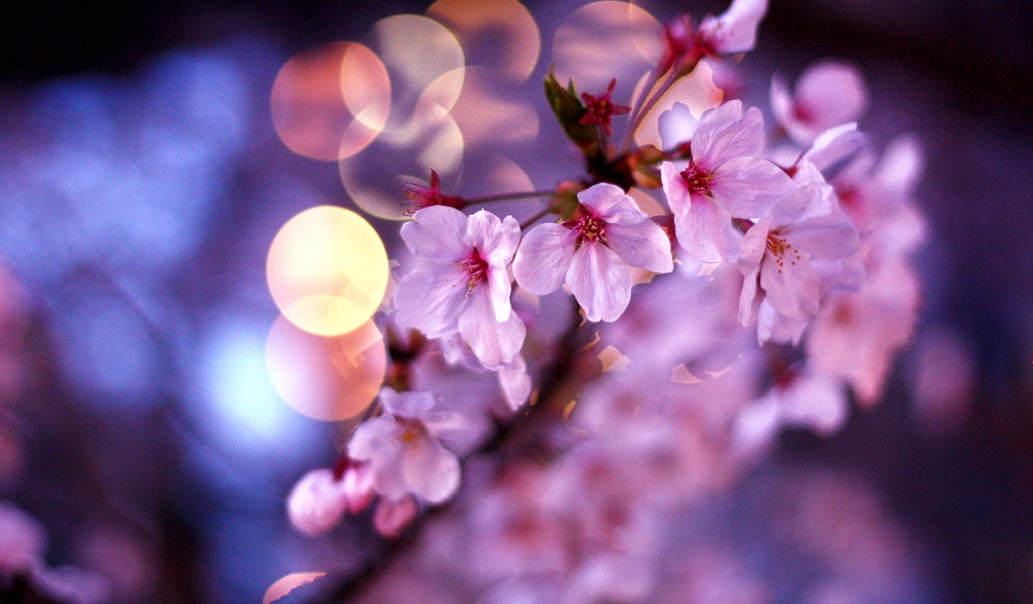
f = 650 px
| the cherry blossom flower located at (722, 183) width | 30 millimeters |
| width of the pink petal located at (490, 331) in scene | 11 millimeters |
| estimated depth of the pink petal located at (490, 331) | 122 millimeters |
